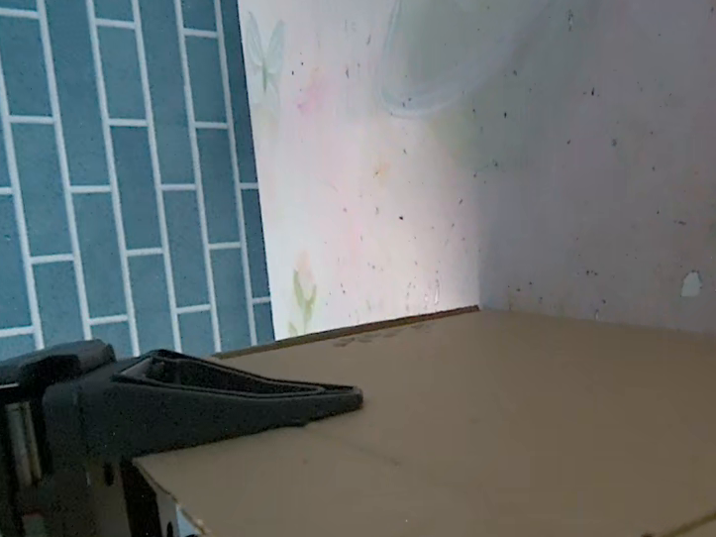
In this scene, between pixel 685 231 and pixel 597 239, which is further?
pixel 597 239

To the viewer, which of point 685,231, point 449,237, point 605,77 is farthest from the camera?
point 449,237

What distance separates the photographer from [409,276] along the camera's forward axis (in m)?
0.492

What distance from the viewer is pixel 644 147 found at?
0.928ft

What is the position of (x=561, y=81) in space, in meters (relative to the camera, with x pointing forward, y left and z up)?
(0.329, -0.104, 0.087)

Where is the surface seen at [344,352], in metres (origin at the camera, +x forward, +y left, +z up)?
(0.318, 0.003, -0.037)

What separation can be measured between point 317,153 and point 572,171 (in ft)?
1.072

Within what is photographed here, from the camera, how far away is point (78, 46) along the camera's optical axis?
772mm

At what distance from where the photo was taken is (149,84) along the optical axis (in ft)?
2.614

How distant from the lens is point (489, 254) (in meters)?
0.398

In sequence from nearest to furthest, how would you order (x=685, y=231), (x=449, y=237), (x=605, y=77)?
(x=685, y=231)
(x=605, y=77)
(x=449, y=237)

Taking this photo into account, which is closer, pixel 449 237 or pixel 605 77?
pixel 605 77

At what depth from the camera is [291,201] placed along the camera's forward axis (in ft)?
2.260

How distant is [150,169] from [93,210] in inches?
2.69

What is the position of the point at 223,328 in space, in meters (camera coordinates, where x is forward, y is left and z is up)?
(0.827, 0.143, -0.069)

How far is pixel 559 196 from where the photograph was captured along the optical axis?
1.107 feet

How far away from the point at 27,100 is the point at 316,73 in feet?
1.022

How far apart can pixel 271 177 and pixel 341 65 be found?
0.199 m

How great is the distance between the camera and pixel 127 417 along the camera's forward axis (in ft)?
0.690

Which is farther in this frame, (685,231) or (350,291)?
(350,291)

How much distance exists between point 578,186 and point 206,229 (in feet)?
1.857

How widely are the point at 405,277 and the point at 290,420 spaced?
0.289 metres

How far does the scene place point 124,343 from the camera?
784 mm
